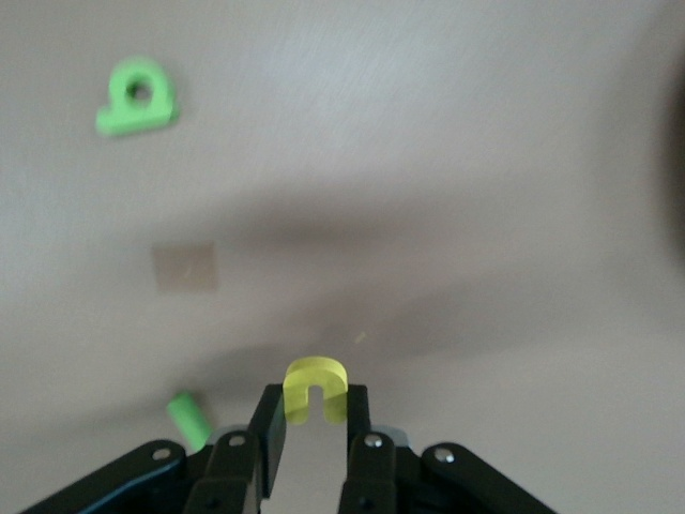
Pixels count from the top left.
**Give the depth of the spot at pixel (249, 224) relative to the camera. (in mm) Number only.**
192

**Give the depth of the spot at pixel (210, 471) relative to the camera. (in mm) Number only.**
104

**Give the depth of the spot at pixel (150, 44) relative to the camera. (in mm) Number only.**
174

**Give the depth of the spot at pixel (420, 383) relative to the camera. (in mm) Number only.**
211

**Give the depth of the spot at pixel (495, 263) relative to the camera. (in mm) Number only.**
197

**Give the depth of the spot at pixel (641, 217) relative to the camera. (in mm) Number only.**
191

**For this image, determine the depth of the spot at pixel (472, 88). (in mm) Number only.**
178

